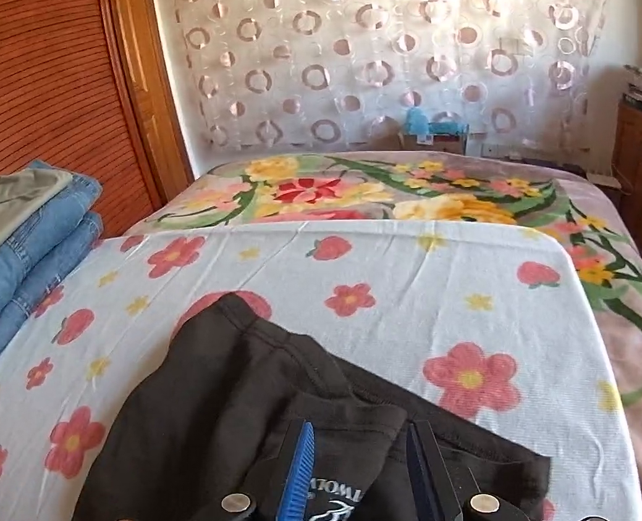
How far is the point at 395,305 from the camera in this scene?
0.887 feet

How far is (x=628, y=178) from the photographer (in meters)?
1.338

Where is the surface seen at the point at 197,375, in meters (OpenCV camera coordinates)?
(-0.075, 0.066, 0.218)

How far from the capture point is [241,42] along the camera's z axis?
1.757 metres

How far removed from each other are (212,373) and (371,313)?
0.378 feet

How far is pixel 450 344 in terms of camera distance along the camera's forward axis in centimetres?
23.3

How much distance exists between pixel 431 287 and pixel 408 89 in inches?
66.51

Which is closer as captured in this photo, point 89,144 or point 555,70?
point 89,144

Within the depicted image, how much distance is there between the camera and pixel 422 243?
1.082 ft

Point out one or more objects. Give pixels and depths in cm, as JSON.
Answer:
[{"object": "black pants", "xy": [360, 454], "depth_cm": 16.0}, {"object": "strawberry-print sheet", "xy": [424, 297], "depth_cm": 27.3}]

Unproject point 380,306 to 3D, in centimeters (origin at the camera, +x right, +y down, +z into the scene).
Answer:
(4.2, 3.2, 27.3)

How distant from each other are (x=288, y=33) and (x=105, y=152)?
1112 millimetres

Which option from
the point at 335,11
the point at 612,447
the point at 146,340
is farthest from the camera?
the point at 335,11

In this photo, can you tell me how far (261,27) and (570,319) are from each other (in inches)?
77.57

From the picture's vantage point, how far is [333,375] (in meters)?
0.206

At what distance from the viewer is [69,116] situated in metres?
0.884

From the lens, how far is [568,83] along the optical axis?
1.387 m

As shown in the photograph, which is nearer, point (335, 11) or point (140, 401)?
point (140, 401)
